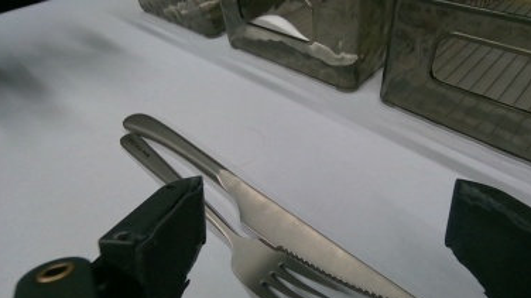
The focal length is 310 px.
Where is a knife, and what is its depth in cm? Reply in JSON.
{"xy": [269, 221], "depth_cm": 16.5}
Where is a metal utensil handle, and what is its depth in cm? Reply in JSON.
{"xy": [140, 123], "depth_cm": 22.7}
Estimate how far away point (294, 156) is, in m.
0.198
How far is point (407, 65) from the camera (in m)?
0.196
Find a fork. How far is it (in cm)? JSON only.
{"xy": [263, 264], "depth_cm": 14.9}
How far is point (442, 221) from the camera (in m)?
0.157
